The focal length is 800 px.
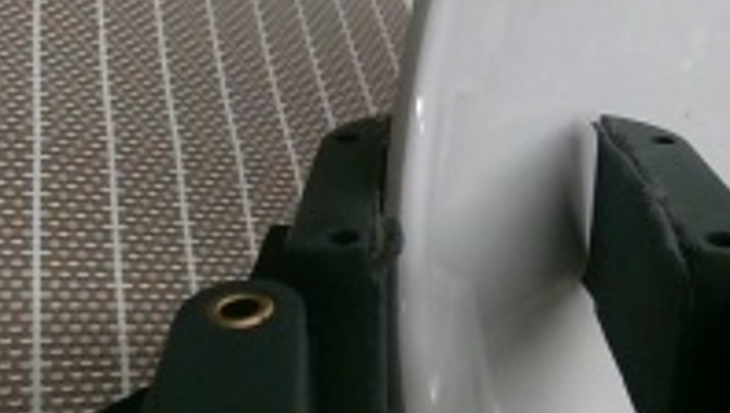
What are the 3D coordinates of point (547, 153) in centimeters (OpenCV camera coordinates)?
(2.2, -0.7, 9.5)

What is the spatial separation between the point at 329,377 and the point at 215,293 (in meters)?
0.014

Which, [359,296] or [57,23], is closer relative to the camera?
[359,296]

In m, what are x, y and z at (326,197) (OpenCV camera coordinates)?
(-0.004, -0.001, 0.084)

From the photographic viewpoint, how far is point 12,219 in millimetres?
138

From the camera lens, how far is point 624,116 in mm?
106

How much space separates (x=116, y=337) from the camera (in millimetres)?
134

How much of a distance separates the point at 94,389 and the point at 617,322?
0.081 m

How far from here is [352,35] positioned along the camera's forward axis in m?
0.214

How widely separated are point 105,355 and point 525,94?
0.080 m

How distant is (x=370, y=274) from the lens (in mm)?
76

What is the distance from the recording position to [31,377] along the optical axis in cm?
12.4

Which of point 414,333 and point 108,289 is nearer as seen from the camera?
point 414,333

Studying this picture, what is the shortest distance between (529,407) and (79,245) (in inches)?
3.29

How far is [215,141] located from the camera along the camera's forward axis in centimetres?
16.9

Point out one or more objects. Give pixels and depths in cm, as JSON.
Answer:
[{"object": "placemat", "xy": [9, 68], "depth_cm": 15.6}]

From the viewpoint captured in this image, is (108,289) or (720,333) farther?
(108,289)

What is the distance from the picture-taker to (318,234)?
0.254ft
